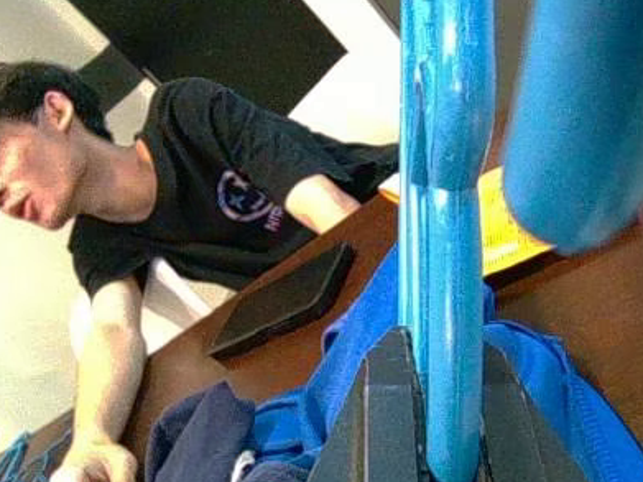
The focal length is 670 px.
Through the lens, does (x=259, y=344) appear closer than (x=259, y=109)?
Yes

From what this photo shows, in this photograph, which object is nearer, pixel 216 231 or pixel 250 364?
pixel 250 364

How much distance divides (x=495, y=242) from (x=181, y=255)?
2.259 ft

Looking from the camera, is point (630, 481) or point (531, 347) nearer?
point (630, 481)

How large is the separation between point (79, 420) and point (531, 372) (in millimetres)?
586

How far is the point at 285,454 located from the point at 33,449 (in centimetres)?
77.2

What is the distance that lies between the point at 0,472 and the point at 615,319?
0.960 meters

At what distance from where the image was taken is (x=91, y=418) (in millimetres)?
709

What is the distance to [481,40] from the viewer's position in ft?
0.220

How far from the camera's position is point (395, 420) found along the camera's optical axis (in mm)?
77

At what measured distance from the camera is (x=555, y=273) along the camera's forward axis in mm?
336

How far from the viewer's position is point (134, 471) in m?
0.601

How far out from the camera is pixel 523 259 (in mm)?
351

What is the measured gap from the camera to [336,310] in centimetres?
52.6

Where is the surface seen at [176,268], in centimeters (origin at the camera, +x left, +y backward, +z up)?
(21.6, -100.1, -4.1)

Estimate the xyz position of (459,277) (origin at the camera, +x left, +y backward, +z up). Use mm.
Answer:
(-14, -69, -4)

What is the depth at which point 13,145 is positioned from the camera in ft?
2.851

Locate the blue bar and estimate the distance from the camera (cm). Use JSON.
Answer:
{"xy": [443, 201], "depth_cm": 7.0}
